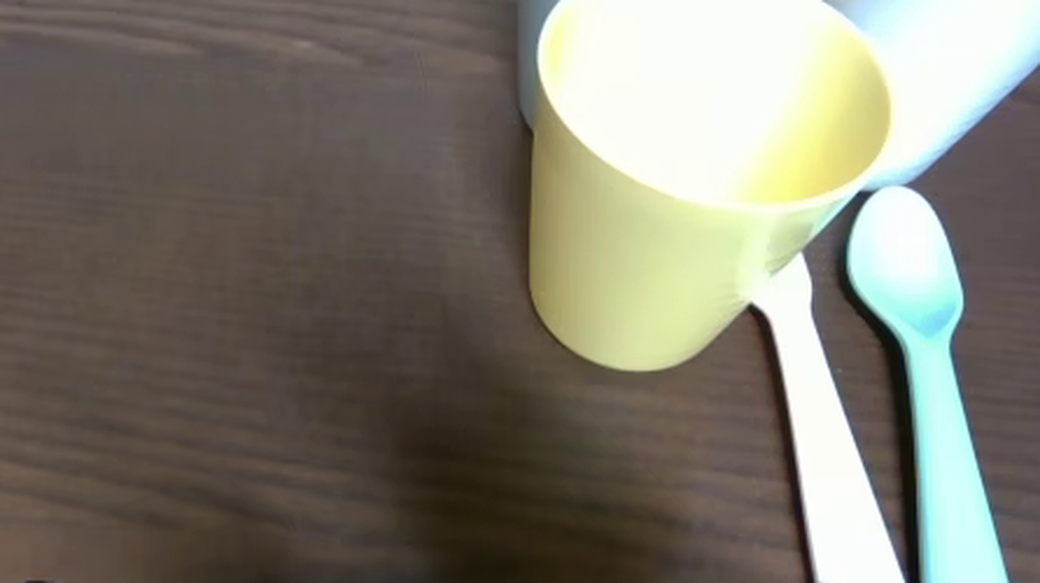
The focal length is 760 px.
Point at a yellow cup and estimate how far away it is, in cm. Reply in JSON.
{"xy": [696, 162], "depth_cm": 21.4}
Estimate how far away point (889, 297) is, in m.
0.224
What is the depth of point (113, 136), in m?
0.261
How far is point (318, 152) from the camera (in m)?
0.259
